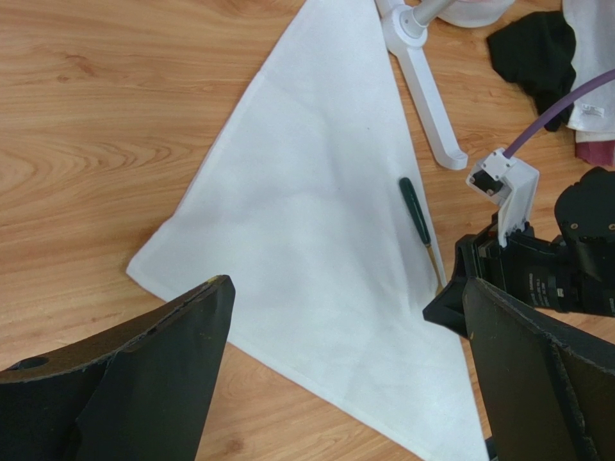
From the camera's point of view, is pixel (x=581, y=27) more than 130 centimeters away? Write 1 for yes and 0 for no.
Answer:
0
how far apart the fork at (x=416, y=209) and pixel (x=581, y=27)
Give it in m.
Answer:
It comes to 0.491 meters.
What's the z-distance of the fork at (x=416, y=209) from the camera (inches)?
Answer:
It's roughly 19.0 inches from the lens.
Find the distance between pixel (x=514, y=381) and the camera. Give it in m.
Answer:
0.098 meters.
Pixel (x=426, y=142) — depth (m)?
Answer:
Roughly 0.521 meters.
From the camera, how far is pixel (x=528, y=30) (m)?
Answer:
0.609 meters or so.
